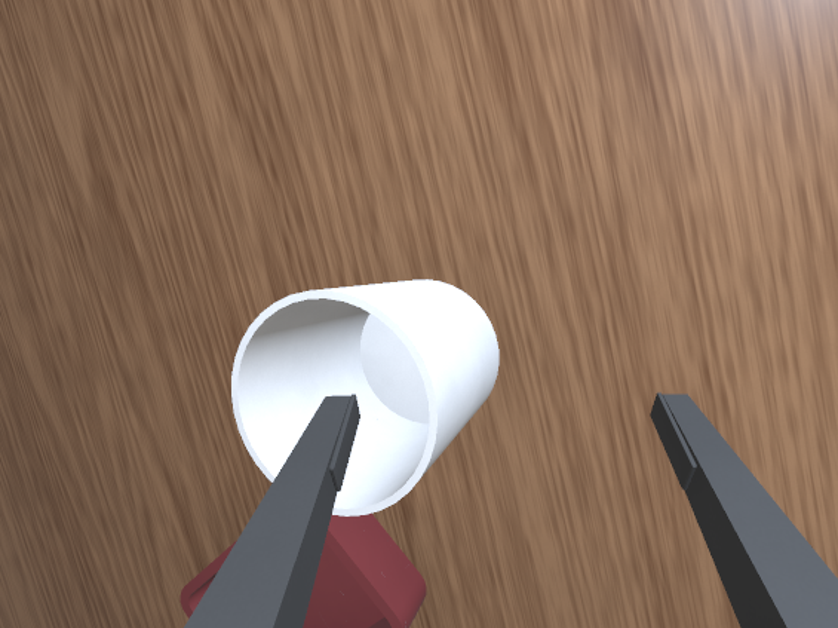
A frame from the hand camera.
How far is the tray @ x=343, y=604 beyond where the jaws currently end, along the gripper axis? In the pointing direction, the distance still to close between the jaws and the tray is 0.042 m.
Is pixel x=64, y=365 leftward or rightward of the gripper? Relative to my fingers, pixel x=64, y=365 is on my left.
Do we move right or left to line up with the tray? Relative to my fingers, the tray is on my left.
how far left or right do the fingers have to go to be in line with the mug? The lateral shift required before the jaws line up with the mug is 0.070 m to the left.
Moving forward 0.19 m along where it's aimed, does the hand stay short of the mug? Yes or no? no
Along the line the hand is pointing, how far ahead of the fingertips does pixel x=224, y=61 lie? In the gripper's forward direction, the gap from the tips to pixel x=224, y=61 measures 0.215 m.
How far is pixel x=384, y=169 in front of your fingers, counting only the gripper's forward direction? Along where the gripper points, the separation between its tips and pixel x=384, y=169 is 0.160 m.
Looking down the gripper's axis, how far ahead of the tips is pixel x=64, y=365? The approach-axis offset between the TCP and pixel x=64, y=365 is 0.168 m.
